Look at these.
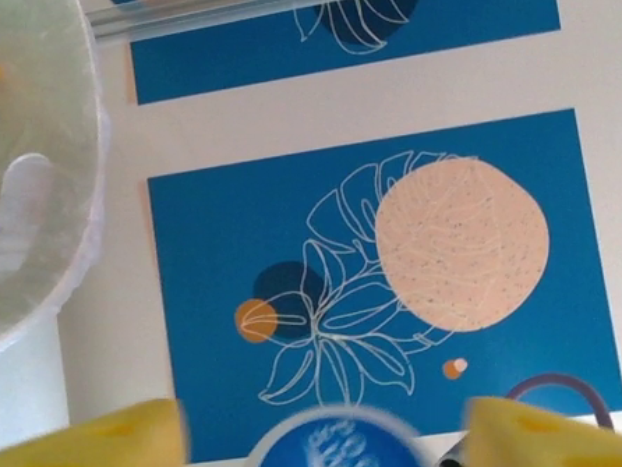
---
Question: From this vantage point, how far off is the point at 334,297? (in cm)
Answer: about 77.3 cm

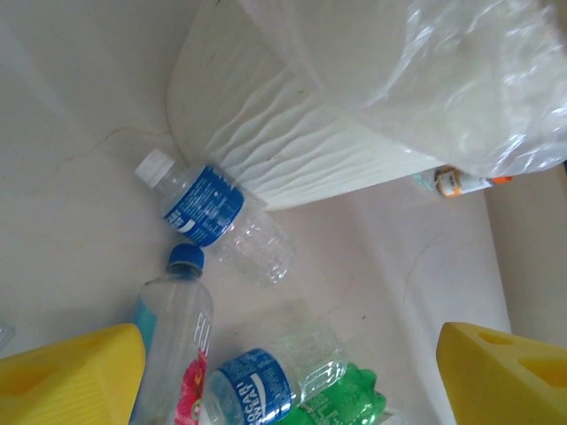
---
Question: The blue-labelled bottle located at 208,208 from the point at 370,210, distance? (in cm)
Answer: about 28.1 cm

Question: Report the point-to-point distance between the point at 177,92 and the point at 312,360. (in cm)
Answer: about 27.6 cm

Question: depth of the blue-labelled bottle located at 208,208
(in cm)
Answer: about 29.1 cm

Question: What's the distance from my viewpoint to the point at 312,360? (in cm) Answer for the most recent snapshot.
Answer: about 31.8 cm

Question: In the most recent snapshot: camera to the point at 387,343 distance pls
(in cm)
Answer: about 46.0 cm

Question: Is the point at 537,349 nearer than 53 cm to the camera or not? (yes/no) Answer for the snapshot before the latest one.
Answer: no

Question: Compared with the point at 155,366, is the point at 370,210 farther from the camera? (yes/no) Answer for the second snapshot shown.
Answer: yes

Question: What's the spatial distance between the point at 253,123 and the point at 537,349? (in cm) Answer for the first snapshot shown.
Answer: about 50.6 cm

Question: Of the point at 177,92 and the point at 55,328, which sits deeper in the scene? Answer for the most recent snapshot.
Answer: the point at 177,92

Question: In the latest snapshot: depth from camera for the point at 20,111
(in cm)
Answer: about 28.1 cm

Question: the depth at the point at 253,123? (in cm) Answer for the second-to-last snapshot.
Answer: about 79.2 cm

